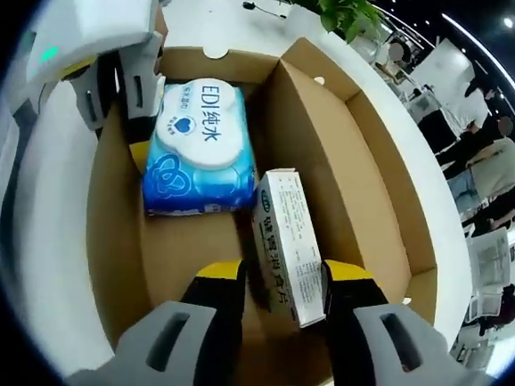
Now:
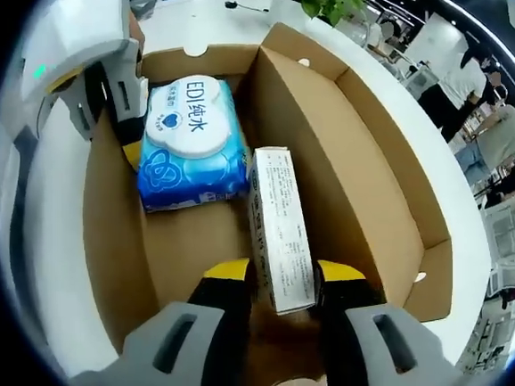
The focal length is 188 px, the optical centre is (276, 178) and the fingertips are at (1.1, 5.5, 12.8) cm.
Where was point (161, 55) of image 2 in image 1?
[179, 52]
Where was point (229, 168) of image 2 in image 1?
[239, 184]
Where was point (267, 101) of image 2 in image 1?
[280, 116]
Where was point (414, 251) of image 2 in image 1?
[402, 277]
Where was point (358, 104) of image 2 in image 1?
[365, 128]
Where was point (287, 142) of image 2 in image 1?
[295, 161]
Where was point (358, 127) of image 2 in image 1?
[364, 153]
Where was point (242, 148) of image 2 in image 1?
[252, 164]
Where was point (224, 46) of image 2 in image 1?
[245, 54]
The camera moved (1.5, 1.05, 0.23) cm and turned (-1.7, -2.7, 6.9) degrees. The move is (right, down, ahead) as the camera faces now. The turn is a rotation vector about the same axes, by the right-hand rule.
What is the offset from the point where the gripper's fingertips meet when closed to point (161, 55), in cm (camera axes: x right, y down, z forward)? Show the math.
Match in image 1: (179, 52)
Lens distortion: too large to triangulate
Depth: about 14.1 cm
Right of the camera: about -12.2 cm
Down from the camera: about -13.1 cm
From the fingertips = (right, down, depth) - fingertips = (-12.2, -13.1, 14.1) - (1.1, 5.5, 12.8) = (-13.3, -18.6, 1.3) cm
Between the fingers? no
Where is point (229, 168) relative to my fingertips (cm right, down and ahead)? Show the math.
Match in image 1: (239, 184)
Lens distortion: small
With the camera's turn undone = (239, 184) rotated by (1.7, 2.7, -6.9) degrees = (249, 182)
Disparity in x = 249 - 229 = 20 px
Pixels from centre = 249 - 276 = -27 px
Depth = (focal length * move right - pixels from centre * move ahead) / disparity = (188 * 1.5 - (-27) * 0.23) / 20 = (282 - (-6.21)) / 20 = 288.21 / 20 = 14.4 cm
Right of the camera = (x - centre x) * depth / focal length = (229 - 276) * 14.4 / 188 = -3.6 cm
Down from the camera = (y - centre y) * depth / focal length = (168 - 178) * 14.4 / 188 = -0.8 cm
From the fingertips = (right, down, depth) - fingertips = (-3.6, -0.8, 14.4) - (1.1, 5.5, 12.8) = (-4.7, -6.3, 1.6) cm
Between the fingers? no
